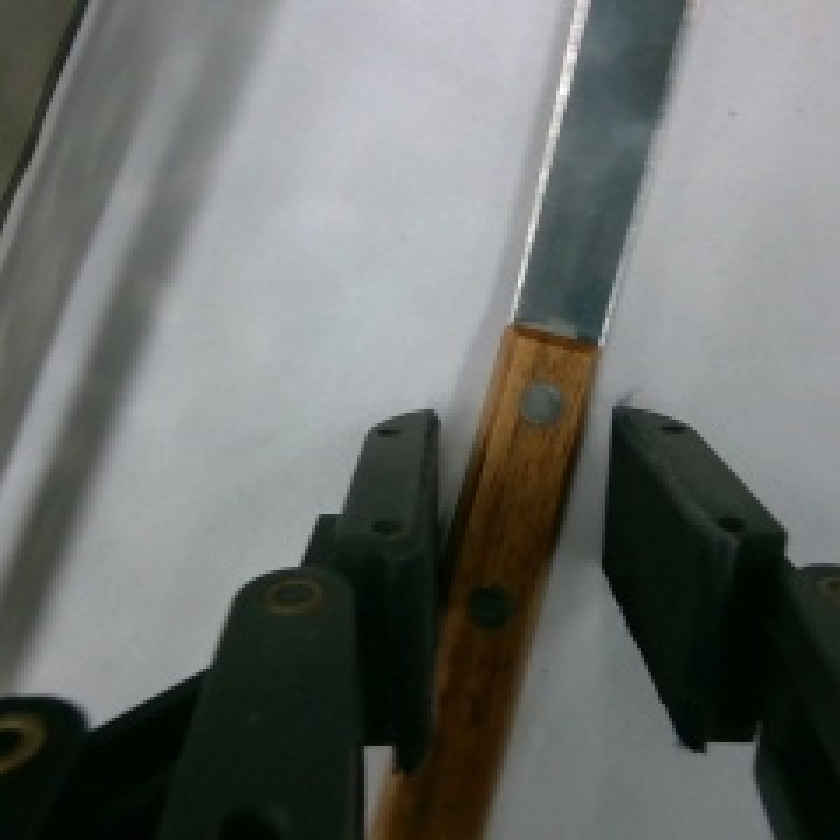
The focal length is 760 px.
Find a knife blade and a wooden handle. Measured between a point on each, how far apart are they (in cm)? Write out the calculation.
Knife blade: at (582, 281), depth ≈ 10.6 cm
Wooden handle: at (509, 509), depth ≈ 9.2 cm
Offset across the image ≈ 3.2 cm
Depth offset = 10.6 - 9.2 = 1.4 cm
Straight-line distance = √(offset across the image² + depth offset²) = √(3.2² + 1.4²) = 3.5 cm
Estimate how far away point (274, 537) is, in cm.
11.1
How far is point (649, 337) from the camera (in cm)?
10.9
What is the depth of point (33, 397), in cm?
11.1
